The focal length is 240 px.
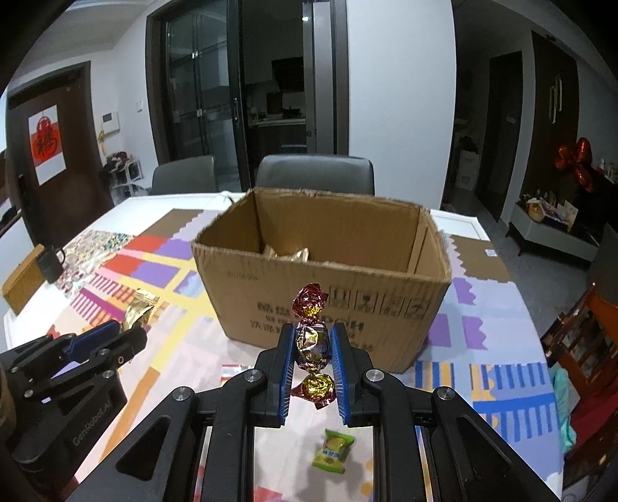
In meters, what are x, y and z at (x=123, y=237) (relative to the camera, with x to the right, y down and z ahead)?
(-0.580, -0.087, 0.557)

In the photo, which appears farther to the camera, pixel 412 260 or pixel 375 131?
pixel 375 131

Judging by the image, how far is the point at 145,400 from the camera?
211 millimetres

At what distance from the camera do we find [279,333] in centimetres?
24.7

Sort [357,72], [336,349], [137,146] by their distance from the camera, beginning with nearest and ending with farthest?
1. [336,349]
2. [357,72]
3. [137,146]

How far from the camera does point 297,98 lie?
294.5cm

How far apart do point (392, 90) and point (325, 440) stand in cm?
140.1

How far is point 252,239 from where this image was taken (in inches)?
13.07

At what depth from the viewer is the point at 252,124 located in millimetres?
2984

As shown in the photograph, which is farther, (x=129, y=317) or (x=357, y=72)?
(x=357, y=72)

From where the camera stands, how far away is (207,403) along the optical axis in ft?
0.207

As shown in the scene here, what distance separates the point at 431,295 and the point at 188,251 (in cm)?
47.4

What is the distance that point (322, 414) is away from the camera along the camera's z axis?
0.218m

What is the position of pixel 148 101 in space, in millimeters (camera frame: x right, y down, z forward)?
(-1325, -1325, 1224)

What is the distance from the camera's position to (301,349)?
0.350 feet

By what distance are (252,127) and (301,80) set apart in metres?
1.028

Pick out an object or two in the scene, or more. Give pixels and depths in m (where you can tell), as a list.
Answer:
- green-and-yellow candy (333, 451): 0.173 m
- box (324, 278)
- gold packet (301, 255)
- red-and-gold twist-wrapped candy (312, 343): 0.107 m

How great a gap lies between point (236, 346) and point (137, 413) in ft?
0.564
